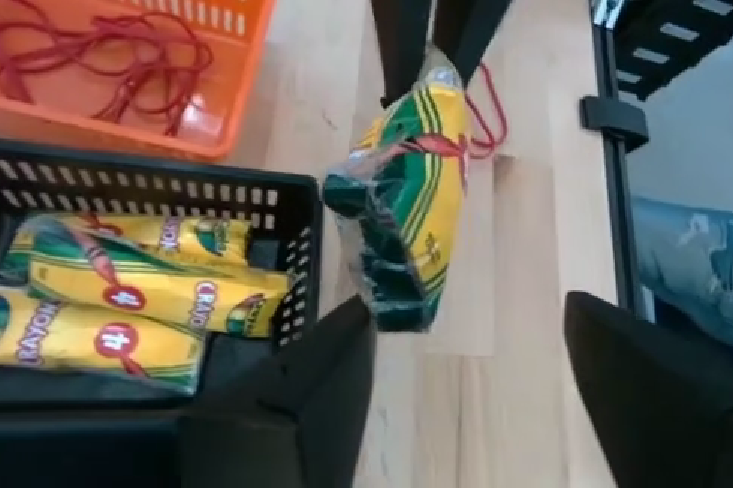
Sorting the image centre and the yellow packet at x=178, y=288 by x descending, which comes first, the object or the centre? the centre
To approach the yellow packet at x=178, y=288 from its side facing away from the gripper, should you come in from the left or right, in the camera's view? left
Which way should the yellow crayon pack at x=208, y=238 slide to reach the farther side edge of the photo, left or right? right
